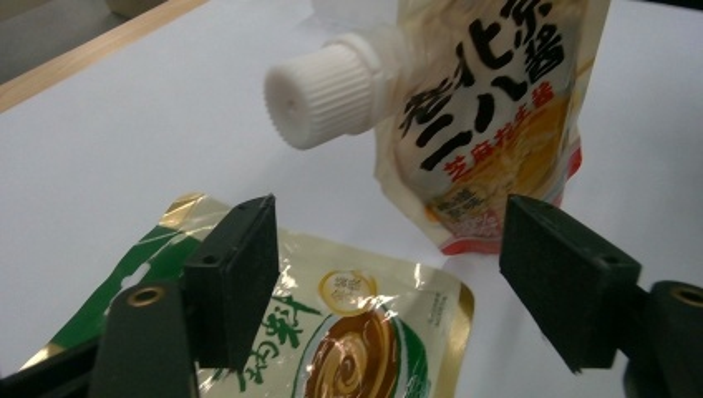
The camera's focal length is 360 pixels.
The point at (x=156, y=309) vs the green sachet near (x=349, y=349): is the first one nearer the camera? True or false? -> true
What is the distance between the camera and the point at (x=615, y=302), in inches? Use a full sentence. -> The distance between the lens and the point at (x=615, y=302) is 2.6in.
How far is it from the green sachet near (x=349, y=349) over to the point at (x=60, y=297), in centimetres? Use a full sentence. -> distance from the green sachet near (x=349, y=349) to the point at (x=60, y=297) is roughly 16.2cm
